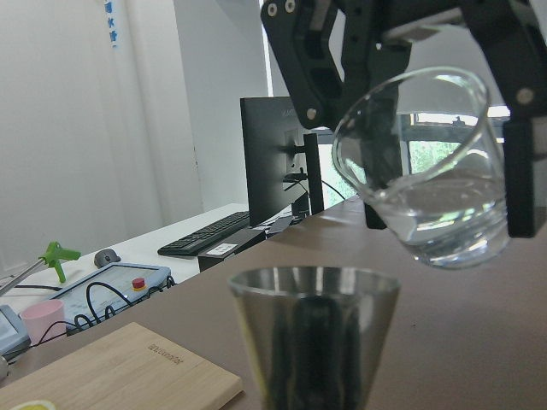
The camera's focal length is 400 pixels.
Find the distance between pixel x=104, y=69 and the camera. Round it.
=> about 249 centimetres
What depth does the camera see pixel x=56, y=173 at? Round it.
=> about 240 centimetres
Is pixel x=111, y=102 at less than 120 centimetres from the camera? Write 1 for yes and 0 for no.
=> 0
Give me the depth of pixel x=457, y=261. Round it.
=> about 16 centimetres
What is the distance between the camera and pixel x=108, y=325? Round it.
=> about 64 centimetres
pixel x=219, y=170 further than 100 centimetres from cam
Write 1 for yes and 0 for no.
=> 1
